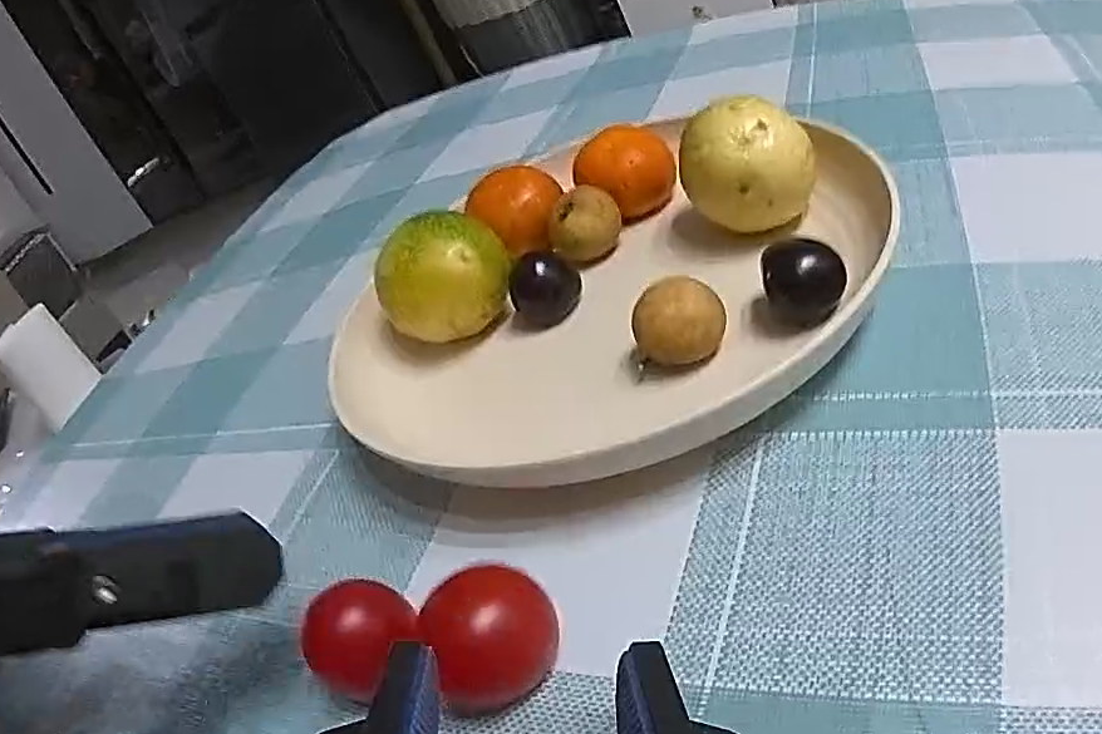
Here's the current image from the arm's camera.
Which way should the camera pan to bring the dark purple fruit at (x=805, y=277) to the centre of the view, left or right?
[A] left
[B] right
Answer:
[B]
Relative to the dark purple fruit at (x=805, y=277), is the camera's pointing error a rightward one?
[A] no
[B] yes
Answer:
[A]
